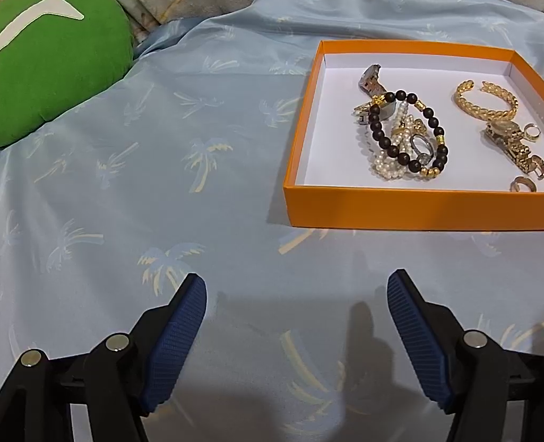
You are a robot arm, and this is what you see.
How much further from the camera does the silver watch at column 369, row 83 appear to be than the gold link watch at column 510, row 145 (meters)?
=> 0.074 metres
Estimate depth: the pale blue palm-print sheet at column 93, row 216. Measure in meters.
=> 0.213 metres
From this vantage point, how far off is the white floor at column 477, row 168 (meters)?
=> 0.184 metres
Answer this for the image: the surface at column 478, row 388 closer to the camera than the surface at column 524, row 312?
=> Yes
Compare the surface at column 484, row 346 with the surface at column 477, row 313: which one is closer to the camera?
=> The surface at column 484, row 346
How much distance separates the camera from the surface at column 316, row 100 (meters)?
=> 0.245 metres
